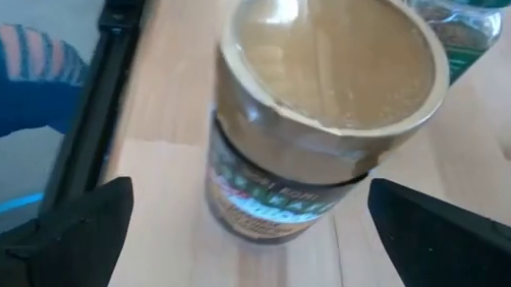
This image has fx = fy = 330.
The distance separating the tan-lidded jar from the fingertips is 4.6 centimeters.
